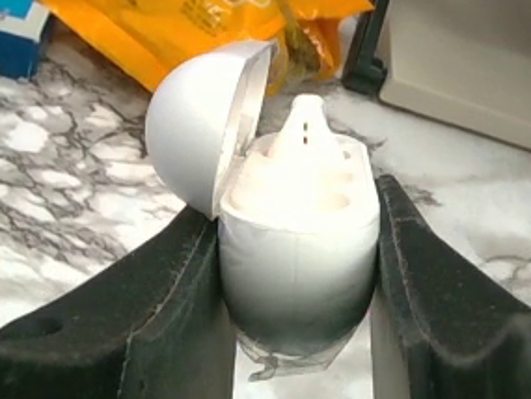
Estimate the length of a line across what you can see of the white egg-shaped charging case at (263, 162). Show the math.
Actual size ≈ 4.8 cm
Edges: (208, 53), (349, 334)
Size in pixels = √((349 − 208)² + (334 − 53)²) = 314 px
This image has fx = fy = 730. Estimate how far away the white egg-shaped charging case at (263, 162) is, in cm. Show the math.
Depth = focal length × actual size / size in pixels = 730 × 4.8 / 314 = 11.2 cm
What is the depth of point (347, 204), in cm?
11.0
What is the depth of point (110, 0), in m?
0.417
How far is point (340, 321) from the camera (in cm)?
10.8
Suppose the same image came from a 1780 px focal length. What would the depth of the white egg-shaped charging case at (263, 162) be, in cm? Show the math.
Depth = focal length × actual size / size in pixels = 1780 × 4.8 / 314 = 27.2 cm
